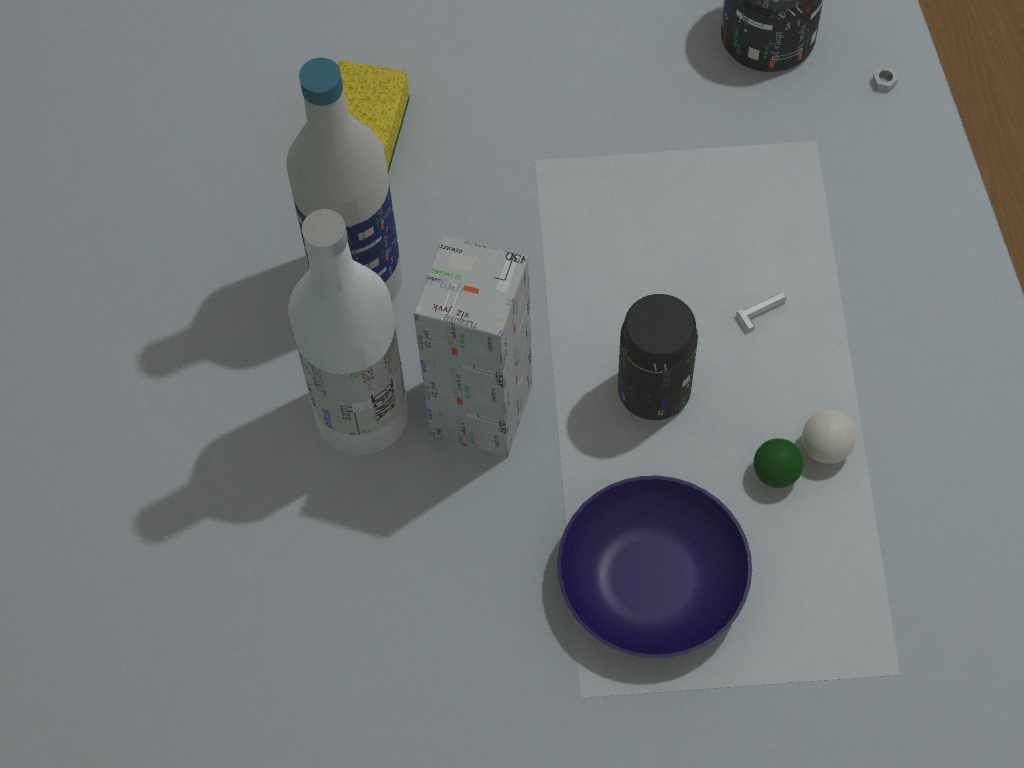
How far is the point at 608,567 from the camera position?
162.6cm

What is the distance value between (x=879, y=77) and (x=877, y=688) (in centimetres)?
56.1

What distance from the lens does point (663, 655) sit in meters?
1.57

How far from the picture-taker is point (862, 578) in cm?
162.2

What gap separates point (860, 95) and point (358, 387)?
0.56 meters

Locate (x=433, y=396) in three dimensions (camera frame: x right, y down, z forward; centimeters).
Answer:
(-6.1, 1.0, 161.1)

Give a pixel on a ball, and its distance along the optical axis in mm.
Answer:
(828, 436), 1631 mm

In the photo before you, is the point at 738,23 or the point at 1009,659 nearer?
the point at 1009,659

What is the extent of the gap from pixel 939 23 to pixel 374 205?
1458 millimetres

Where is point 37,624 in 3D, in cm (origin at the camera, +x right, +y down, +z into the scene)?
(-37.2, 18.9, 162.1)

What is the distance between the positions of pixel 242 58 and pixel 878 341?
0.62m

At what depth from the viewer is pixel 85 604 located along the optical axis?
5.339 feet

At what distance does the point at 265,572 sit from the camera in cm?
163.6

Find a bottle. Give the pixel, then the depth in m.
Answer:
(344, 173), 1.550 m

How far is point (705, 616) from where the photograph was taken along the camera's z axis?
1.60m

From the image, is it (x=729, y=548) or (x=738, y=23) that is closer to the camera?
(x=729, y=548)

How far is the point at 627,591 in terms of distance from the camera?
1617 mm

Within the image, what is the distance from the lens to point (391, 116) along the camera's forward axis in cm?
177.3
